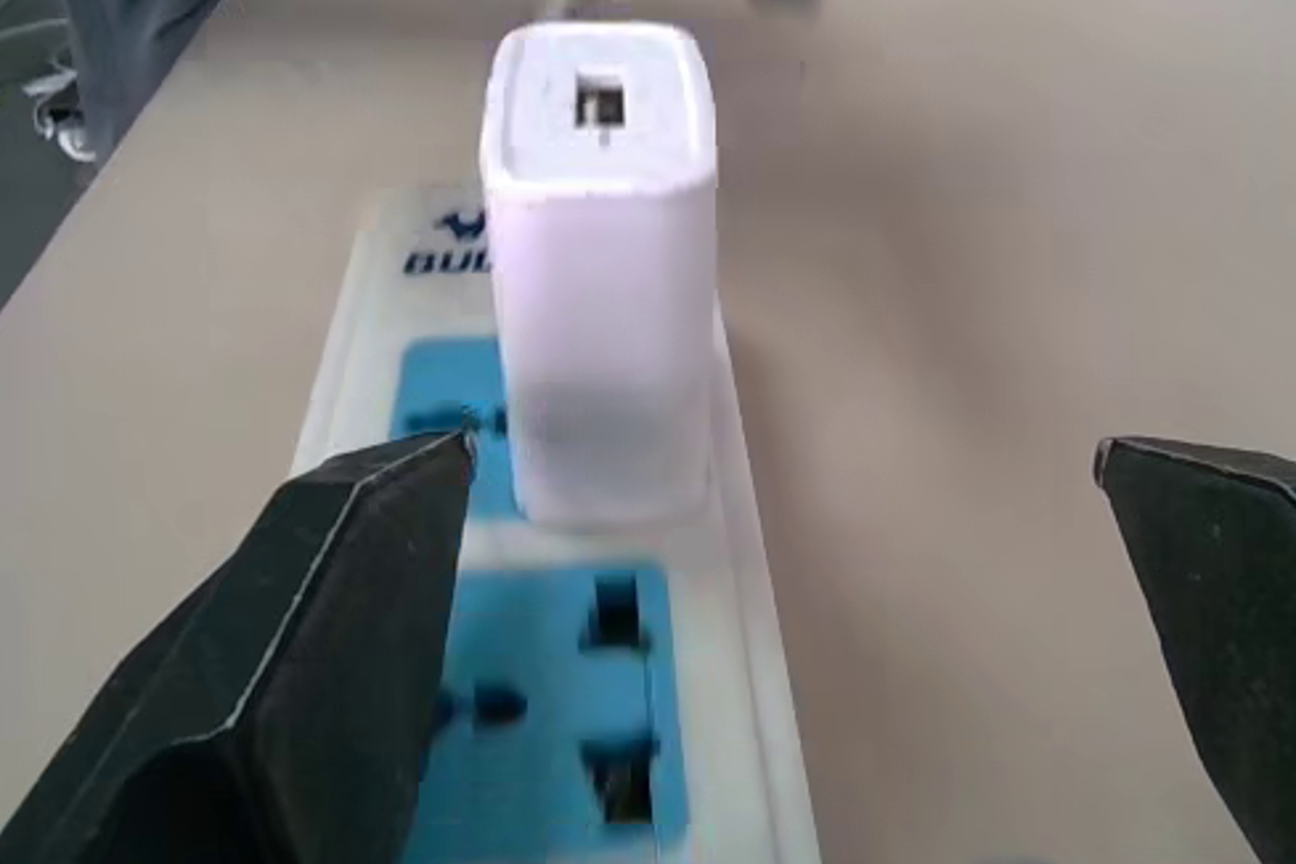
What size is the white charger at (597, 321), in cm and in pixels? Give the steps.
True size: about 6.5 cm
Opposite edges: (597, 25), (597, 526)
Apparent size = 526 - 25 = 501 px
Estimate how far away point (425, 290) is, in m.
0.175
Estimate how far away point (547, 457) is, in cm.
12.9
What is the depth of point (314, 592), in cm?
6.5
